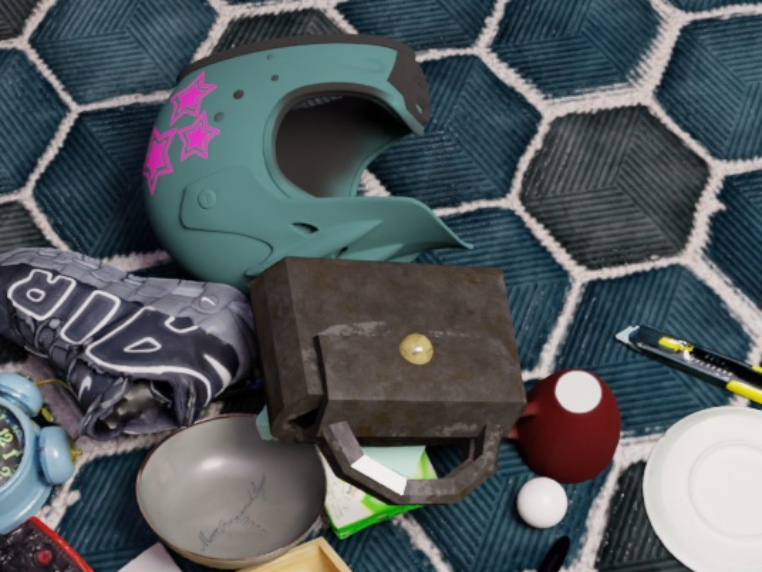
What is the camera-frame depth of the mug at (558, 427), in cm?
104.9
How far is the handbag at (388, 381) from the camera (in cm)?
97.5
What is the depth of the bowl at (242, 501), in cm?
102.7
